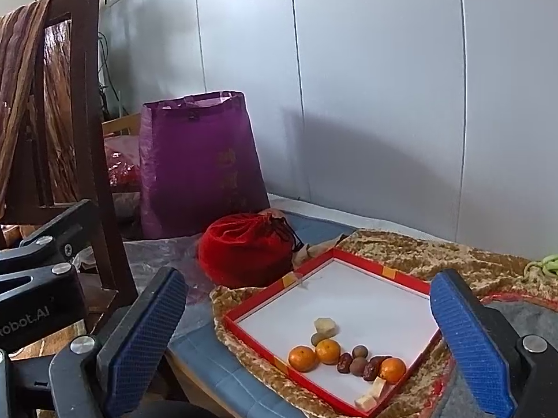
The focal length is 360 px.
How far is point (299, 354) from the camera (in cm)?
42.5
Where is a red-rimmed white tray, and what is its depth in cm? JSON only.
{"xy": [378, 307], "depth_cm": 53.8}
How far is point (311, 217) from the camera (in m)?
0.84
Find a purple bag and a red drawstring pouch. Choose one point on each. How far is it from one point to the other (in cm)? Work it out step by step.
Purple bag: at (198, 159), depth ≈ 65.3 cm
Red drawstring pouch: at (243, 250), depth ≈ 59.1 cm
Difference across the image ≈ 18.5 cm
Depth difference = 65.3 − 59.1 = 6.2 cm
Straight-line distance = √(difference across the image² + depth difference²) = √(18.5² + 6.2²) = 19.5 cm
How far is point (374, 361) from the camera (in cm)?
40.6
